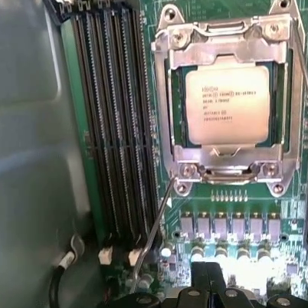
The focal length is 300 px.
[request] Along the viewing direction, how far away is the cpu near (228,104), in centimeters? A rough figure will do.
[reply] 16 centimeters.
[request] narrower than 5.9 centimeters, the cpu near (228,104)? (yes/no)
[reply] Yes.
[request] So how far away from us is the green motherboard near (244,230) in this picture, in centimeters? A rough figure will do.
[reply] 18 centimeters.
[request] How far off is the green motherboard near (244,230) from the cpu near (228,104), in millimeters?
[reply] 75 millimeters.
